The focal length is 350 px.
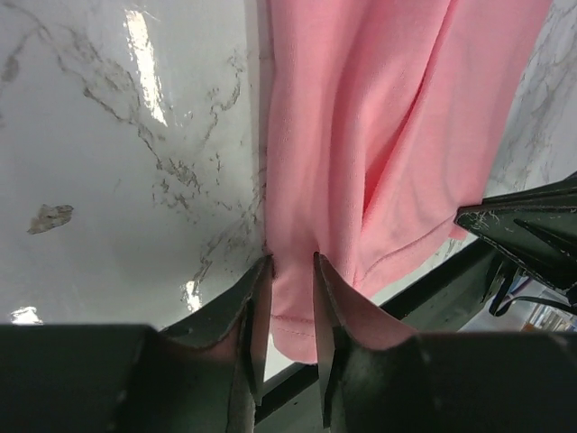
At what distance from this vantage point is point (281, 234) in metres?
0.141

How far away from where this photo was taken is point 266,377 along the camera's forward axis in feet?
0.654

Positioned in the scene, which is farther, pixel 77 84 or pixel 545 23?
pixel 545 23

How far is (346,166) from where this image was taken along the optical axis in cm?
13.8

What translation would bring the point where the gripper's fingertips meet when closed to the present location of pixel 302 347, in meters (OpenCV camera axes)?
(0.006, 0.045, 0.023)

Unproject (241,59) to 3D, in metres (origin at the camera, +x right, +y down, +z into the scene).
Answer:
(-0.015, -0.046, 0.102)

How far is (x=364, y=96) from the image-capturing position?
0.419ft

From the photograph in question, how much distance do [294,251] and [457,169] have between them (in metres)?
0.123

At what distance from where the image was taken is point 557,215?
21.1 centimetres

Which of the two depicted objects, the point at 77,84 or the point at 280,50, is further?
the point at 280,50

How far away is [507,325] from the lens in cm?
64.8

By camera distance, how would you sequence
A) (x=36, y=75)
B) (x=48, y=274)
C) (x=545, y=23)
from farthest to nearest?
(x=545, y=23) → (x=48, y=274) → (x=36, y=75)

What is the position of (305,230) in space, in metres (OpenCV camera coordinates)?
(0.005, 0.005, 0.146)

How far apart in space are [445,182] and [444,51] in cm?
8.0

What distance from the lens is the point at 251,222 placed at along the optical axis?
0.444 ft

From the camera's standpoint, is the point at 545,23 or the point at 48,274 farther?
the point at 545,23

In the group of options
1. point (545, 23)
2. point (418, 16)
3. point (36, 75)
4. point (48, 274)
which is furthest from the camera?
point (545, 23)

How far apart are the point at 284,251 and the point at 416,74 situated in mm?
89

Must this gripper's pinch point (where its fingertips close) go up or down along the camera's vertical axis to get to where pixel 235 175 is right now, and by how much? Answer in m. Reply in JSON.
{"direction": "up", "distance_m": 0.033}

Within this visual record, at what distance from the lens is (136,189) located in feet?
0.333

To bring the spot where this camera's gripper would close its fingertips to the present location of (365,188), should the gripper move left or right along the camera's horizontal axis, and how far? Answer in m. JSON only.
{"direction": "right", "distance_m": 0.034}

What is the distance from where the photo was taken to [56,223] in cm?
9.2

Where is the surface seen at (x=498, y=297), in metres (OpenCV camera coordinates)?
(0.225, 0.087, 0.386)

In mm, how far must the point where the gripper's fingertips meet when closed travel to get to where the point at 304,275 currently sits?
12

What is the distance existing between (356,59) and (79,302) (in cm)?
12.2

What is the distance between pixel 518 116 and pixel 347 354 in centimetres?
25.2

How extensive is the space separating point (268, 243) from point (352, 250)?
0.037 meters
